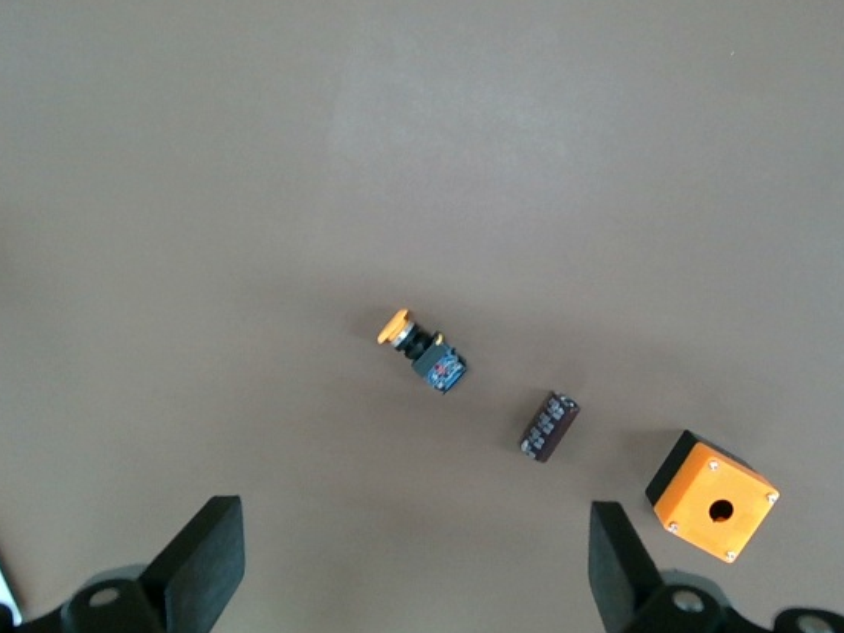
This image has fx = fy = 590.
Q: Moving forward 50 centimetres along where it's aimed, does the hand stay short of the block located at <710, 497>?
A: No.
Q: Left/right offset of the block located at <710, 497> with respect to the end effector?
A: Right: 22.7 centimetres.
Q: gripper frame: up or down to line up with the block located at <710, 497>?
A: Down.
